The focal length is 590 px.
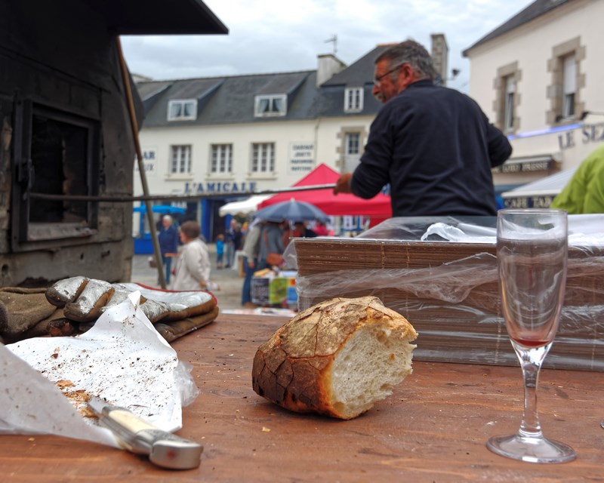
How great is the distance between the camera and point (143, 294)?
192cm

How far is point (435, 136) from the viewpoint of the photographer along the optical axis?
2.72 meters

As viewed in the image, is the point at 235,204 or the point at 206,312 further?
the point at 235,204

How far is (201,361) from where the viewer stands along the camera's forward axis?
1550 mm

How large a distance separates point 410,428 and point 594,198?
266 centimetres

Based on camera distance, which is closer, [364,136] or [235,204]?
[235,204]

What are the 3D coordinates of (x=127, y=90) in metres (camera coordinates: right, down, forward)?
(-1.35, -1.17, 4.59)

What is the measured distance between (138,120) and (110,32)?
93 cm

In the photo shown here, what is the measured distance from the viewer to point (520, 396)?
1.32 metres

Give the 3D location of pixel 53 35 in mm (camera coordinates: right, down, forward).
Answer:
(-1528, -1272, 3643)

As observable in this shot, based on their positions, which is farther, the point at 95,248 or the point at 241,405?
the point at 95,248

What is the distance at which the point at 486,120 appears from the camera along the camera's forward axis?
300 cm

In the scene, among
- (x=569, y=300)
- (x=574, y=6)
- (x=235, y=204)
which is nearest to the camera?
(x=569, y=300)

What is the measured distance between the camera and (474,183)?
2.78 m

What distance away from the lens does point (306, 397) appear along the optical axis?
44.1 inches

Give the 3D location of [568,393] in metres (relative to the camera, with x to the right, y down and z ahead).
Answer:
(0.61, 0.35, 1.36)

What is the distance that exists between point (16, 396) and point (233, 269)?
19.8 m

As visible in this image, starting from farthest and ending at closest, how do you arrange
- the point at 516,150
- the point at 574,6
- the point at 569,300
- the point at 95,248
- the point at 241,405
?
the point at 516,150
the point at 574,6
the point at 95,248
the point at 569,300
the point at 241,405

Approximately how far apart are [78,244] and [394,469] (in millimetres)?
3602

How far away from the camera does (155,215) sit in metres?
27.8

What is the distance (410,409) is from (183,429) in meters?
0.46

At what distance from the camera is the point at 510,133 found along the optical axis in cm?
1639

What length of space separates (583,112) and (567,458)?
45.0 ft
